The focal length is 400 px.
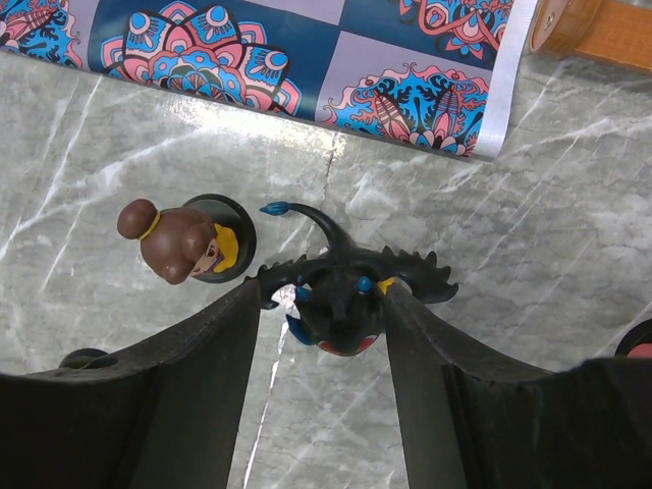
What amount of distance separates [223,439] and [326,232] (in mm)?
115

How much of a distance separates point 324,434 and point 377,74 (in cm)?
18.7

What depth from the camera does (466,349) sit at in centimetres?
8.4

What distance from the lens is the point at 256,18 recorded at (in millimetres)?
189

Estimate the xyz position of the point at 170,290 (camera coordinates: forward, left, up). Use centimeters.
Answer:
(21.8, 8.9, -2.6)

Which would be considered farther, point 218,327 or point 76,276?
point 76,276

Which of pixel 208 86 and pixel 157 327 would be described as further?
pixel 157 327

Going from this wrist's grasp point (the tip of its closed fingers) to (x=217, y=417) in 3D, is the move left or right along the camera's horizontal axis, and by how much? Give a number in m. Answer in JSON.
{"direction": "left", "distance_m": 0.024}

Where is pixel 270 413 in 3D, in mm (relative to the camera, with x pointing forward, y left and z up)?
(221, 35, -94)

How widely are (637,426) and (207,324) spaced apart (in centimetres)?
9.0

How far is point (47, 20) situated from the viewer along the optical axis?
198 mm

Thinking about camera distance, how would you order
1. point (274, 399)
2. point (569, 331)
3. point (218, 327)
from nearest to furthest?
1. point (218, 327)
2. point (569, 331)
3. point (274, 399)

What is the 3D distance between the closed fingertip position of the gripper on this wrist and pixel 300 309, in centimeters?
1.1

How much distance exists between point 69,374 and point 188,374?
2.2 centimetres

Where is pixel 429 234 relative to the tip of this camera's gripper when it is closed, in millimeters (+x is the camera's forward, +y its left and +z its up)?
(50, -53, 22)

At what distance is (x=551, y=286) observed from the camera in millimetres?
196

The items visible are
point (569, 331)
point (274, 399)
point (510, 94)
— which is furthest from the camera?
point (274, 399)

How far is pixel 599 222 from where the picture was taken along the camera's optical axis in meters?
0.189

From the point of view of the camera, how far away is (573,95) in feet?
0.602

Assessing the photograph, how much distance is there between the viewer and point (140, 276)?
0.717 feet

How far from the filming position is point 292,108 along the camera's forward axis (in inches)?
7.28

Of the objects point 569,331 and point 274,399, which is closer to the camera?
point 569,331

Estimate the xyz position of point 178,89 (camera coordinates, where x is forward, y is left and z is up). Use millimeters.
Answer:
(196, 76, 75)

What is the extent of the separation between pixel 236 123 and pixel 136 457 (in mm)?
168

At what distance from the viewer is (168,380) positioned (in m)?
0.072

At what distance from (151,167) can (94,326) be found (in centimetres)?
9.7

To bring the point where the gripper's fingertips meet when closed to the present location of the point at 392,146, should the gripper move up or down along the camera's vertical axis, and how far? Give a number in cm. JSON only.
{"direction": "up", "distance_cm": 6.5}
